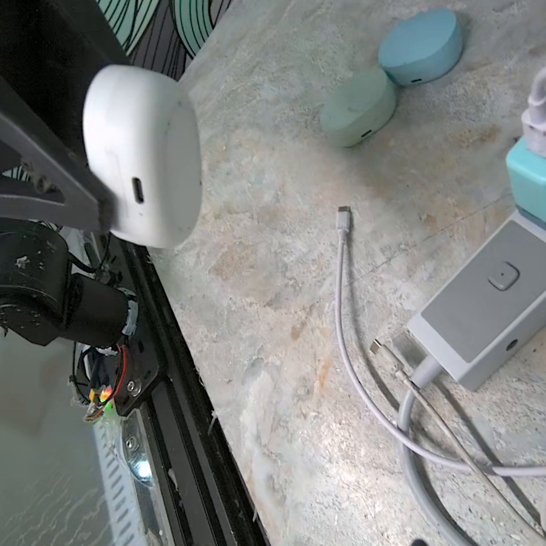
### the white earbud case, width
38 mm.

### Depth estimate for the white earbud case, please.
133 mm.

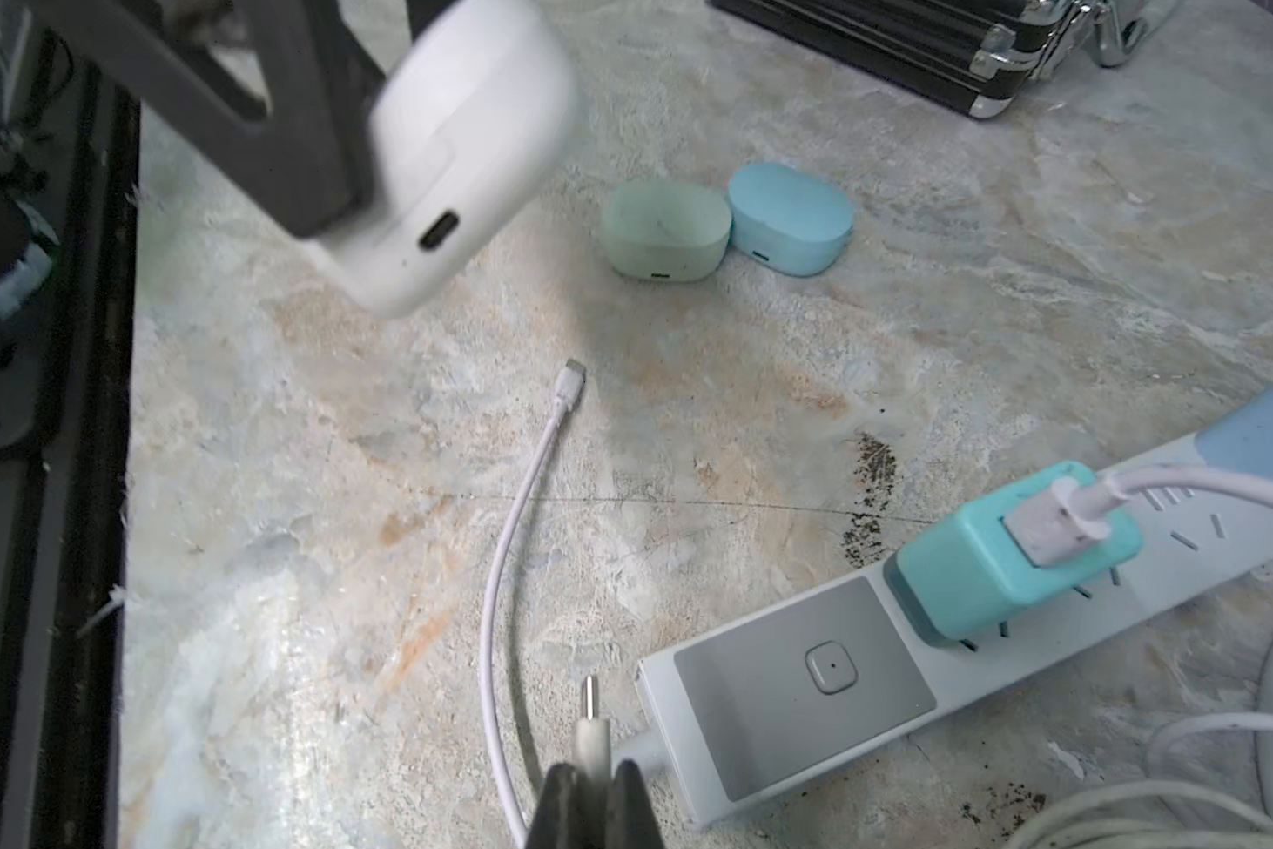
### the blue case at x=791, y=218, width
56 mm.

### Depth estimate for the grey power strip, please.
168 mm.

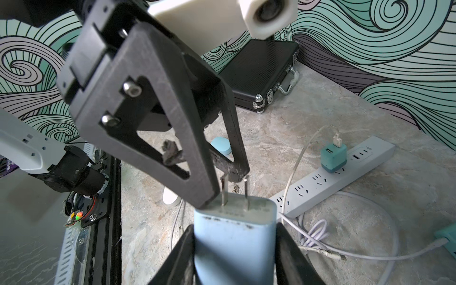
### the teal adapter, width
49 mm.

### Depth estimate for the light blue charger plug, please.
76 mm.

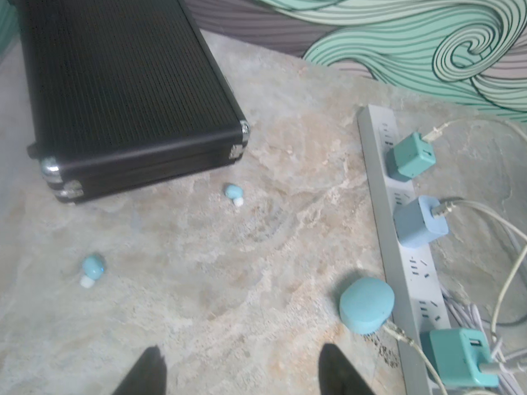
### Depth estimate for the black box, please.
318 mm.

